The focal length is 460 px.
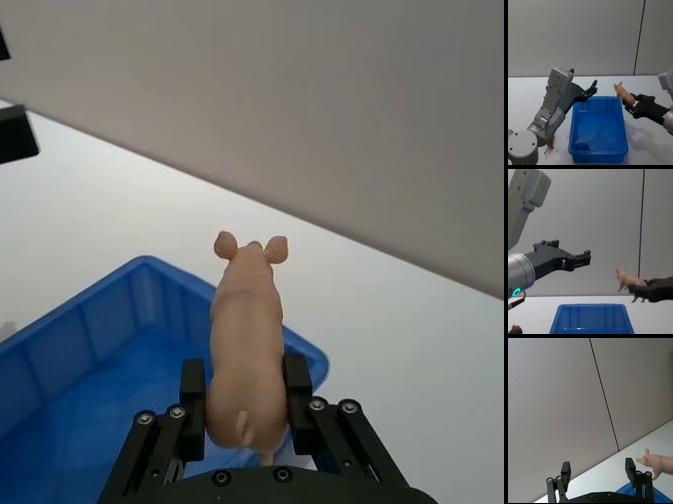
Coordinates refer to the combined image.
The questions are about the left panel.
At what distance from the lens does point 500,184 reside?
1.339ft

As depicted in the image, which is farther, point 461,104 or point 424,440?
point 461,104

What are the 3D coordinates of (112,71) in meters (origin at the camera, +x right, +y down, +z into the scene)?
(-0.193, -0.250, 0.624)

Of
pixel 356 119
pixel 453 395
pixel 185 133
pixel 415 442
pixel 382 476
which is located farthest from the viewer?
pixel 185 133

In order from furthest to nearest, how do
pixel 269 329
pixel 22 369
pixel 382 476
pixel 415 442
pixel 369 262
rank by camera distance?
pixel 369 262 > pixel 415 442 > pixel 22 369 > pixel 269 329 > pixel 382 476

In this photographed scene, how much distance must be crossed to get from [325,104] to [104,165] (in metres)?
0.33

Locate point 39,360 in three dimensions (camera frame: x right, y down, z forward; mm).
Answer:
(-148, 76, 311)

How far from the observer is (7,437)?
30.7 cm

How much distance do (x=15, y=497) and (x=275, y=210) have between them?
0.39 metres

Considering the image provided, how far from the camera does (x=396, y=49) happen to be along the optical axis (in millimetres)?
404

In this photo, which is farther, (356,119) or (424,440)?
(356,119)

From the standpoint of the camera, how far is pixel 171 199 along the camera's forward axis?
0.57 metres

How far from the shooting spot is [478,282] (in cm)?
46.4

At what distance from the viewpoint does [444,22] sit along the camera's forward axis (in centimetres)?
37.3

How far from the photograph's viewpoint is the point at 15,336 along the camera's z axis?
11.68 inches

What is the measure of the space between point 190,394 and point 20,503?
205mm

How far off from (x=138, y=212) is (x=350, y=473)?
470 mm

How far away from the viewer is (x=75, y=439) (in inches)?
12.25

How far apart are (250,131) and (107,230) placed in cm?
20.2

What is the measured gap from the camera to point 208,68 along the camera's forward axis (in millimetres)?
531

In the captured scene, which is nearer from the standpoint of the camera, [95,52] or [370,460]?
[370,460]

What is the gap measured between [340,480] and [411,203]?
0.40 m

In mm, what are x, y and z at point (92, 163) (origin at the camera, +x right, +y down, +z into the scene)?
(-227, -126, 641)
